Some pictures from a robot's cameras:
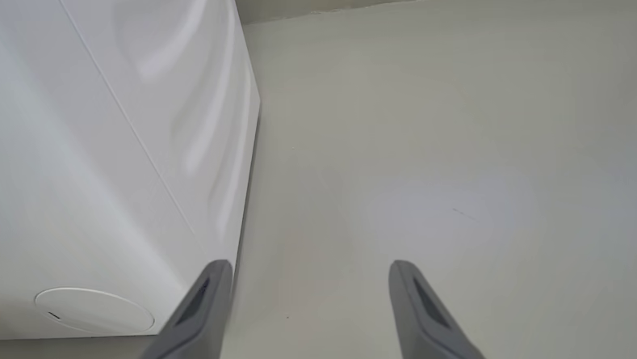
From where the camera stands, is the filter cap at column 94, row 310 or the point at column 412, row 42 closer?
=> the filter cap at column 94, row 310
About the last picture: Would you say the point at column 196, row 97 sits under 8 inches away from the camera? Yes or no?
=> no
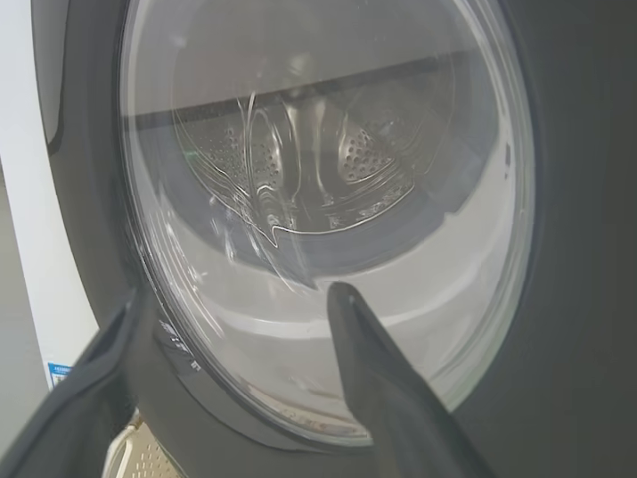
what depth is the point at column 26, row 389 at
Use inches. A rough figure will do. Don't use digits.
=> twenty-four inches
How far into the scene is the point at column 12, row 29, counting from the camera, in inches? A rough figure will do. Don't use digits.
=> twelve inches
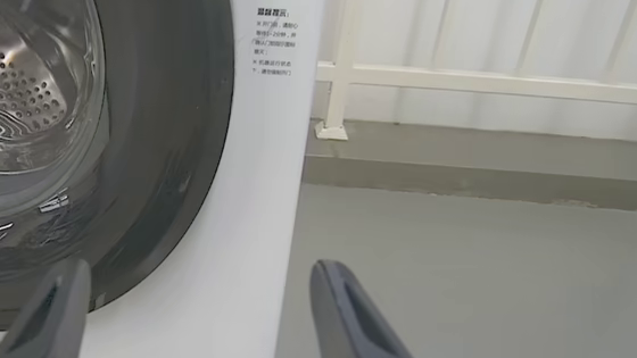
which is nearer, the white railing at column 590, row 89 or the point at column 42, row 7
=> the point at column 42, row 7
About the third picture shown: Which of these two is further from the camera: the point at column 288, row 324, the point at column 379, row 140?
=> the point at column 379, row 140
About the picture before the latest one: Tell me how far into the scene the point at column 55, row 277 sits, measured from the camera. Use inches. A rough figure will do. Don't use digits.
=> seventeen inches
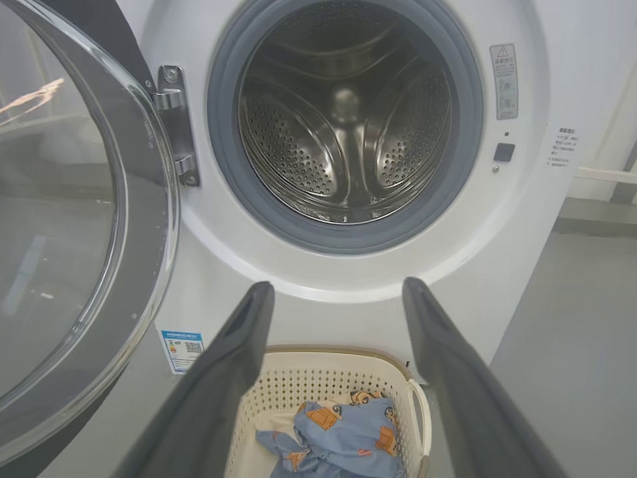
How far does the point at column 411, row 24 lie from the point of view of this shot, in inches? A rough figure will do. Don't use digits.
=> thirteen inches
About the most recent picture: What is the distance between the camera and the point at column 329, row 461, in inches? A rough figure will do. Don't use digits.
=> sixteen inches
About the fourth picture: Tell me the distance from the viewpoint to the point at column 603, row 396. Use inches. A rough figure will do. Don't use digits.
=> twenty-three inches
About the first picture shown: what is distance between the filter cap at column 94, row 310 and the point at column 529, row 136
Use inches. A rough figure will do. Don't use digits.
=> twenty-two inches
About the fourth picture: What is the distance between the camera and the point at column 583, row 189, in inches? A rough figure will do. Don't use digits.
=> fifty-two inches
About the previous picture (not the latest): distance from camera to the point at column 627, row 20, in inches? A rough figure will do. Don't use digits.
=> fifty inches
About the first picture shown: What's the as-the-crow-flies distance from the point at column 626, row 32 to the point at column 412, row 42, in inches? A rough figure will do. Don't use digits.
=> fourteen inches
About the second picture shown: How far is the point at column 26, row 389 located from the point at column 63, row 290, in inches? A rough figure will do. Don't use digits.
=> eleven inches
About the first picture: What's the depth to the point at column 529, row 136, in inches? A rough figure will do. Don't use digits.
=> twenty-two inches
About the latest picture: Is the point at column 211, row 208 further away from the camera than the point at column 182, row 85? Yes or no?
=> yes
